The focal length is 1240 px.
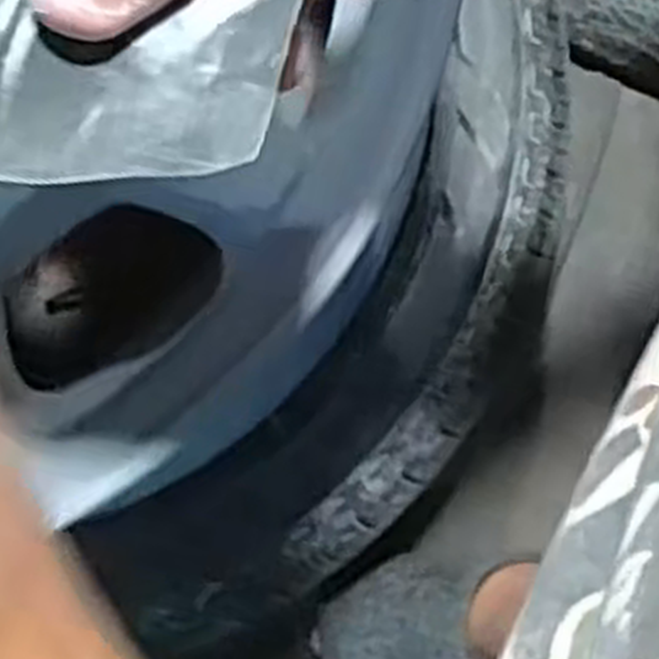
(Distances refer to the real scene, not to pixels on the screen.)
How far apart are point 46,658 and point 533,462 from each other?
0.497 m

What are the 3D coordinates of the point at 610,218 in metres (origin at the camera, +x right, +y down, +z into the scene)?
(0.159, -0.063, 0.694)

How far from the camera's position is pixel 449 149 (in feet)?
1.805

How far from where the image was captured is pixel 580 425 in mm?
674

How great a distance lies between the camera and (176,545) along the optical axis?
527 mm

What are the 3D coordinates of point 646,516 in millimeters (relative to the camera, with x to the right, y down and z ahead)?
(72, 42, 286)

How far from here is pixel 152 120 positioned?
221 mm

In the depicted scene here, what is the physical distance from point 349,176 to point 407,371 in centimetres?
20.0

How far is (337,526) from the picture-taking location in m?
0.546

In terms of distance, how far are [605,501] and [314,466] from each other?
234 millimetres

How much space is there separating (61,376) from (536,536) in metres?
0.328

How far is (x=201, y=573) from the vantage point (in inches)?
21.06

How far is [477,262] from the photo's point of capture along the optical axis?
54.3cm

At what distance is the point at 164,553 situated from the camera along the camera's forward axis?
20.74 inches

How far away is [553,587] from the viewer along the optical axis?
1.003 feet

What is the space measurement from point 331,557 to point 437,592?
6.7 cm

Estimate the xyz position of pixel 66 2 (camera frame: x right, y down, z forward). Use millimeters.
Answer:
(-47, -59, 217)
